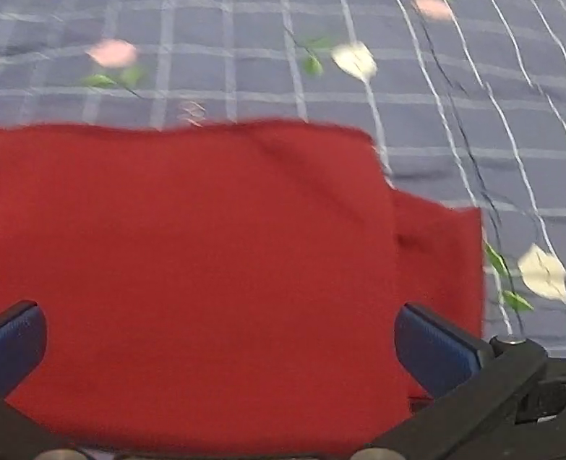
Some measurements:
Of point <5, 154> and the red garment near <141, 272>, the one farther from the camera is point <5, 154>.
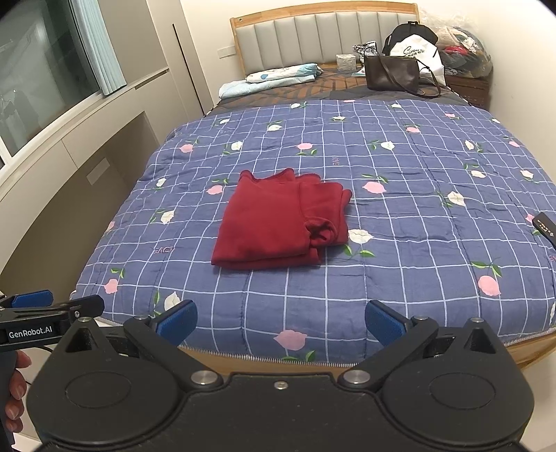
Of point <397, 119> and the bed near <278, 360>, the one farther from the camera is point <397, 119>.
